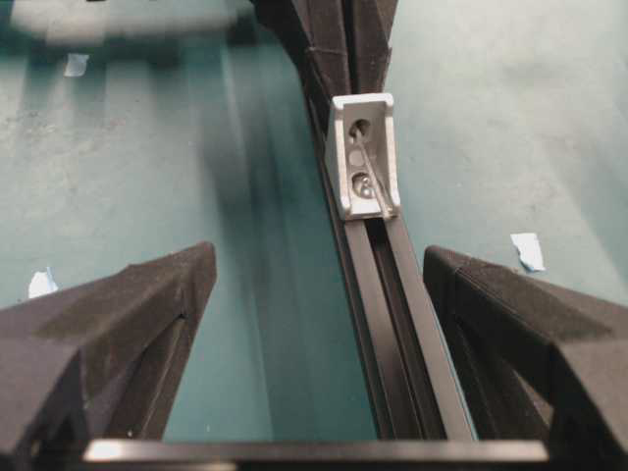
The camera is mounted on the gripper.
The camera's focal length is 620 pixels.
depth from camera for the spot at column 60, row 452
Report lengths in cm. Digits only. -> 8.4
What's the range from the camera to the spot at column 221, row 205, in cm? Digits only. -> 24.3
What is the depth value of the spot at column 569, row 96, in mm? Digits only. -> 301
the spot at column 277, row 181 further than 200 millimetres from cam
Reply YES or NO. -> YES
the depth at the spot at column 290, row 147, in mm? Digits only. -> 266
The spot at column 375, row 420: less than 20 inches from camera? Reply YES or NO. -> YES
